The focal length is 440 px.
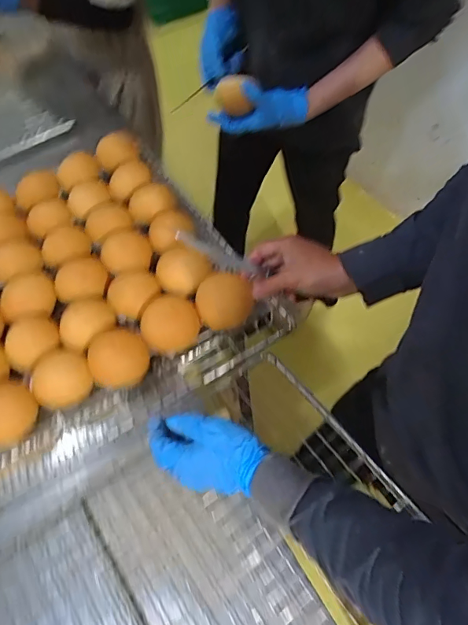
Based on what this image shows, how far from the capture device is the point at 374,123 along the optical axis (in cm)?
136.4

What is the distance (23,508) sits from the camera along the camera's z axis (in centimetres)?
52.8

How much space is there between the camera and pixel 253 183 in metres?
1.203

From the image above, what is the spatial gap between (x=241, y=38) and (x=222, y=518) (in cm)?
77.9

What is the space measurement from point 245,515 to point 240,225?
957 mm

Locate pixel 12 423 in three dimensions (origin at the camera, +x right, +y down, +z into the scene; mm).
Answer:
(-275, 137, 546)

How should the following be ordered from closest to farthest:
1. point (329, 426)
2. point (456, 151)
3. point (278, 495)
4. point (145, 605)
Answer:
point (278, 495)
point (145, 605)
point (329, 426)
point (456, 151)

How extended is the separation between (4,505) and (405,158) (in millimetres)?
1435

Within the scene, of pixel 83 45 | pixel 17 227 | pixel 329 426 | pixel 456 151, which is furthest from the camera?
pixel 456 151

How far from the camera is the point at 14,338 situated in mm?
605

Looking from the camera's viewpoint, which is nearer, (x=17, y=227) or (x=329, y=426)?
(x=329, y=426)

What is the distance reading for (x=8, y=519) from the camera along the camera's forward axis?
0.524 metres

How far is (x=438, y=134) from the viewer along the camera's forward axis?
1.351m

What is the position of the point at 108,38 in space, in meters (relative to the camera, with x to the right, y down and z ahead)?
(-0.280, -0.613, 0.966)

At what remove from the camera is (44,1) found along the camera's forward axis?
32.47 inches

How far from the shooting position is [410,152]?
1419mm

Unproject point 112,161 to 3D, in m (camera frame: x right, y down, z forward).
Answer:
(-0.221, -0.275, 0.794)

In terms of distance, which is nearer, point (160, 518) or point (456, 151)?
point (160, 518)

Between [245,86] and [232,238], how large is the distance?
25.82 inches

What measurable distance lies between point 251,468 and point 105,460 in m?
0.219

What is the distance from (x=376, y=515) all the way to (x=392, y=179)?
1.343 m

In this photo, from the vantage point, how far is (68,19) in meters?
0.880

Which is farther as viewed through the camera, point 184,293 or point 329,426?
point 184,293
